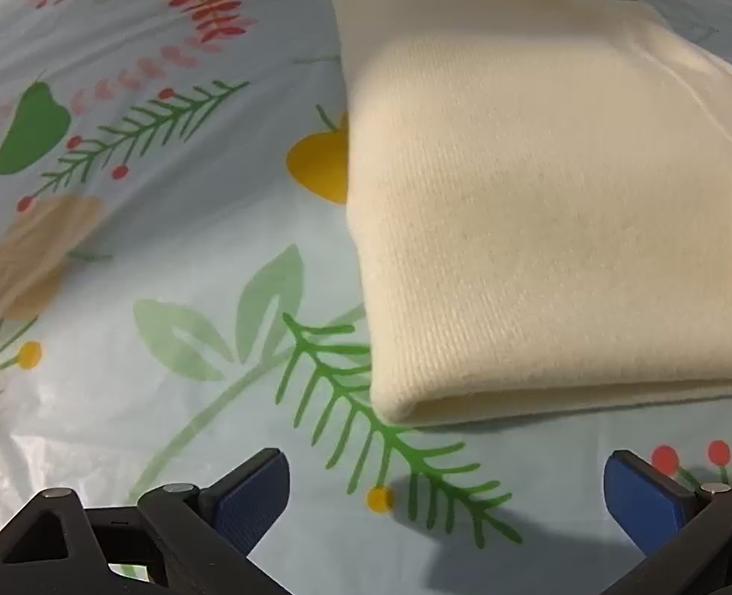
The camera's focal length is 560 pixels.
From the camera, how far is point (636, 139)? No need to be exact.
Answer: I'd estimate 8 in.
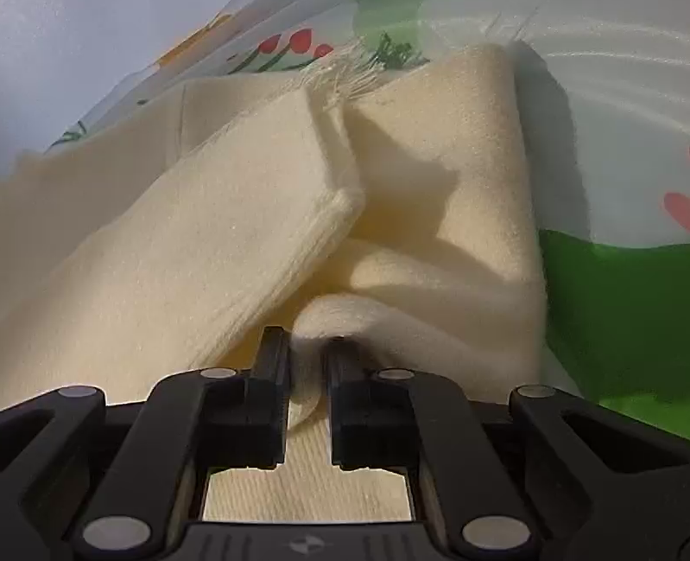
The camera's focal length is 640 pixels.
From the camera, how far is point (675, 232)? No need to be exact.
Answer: I'd estimate 6 in.
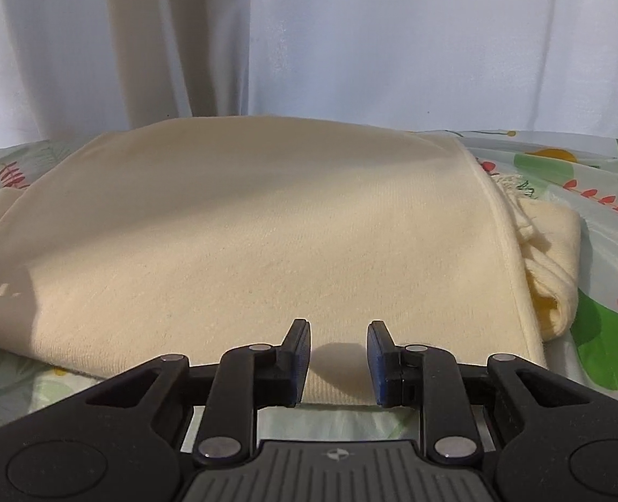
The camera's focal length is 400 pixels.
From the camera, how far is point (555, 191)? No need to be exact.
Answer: I'd estimate 11 in.
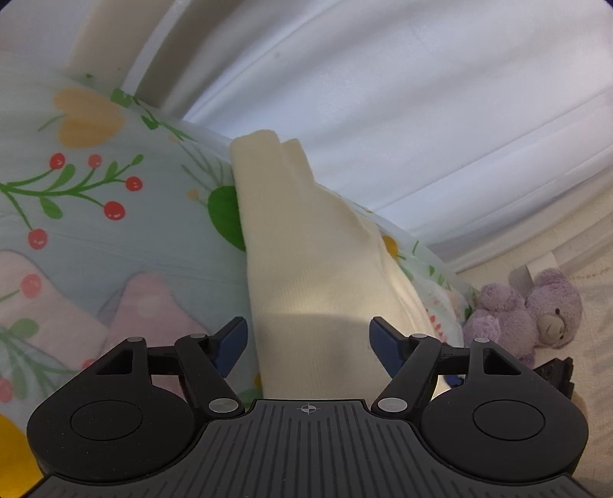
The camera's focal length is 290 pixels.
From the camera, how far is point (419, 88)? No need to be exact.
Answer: I'd estimate 10 in.
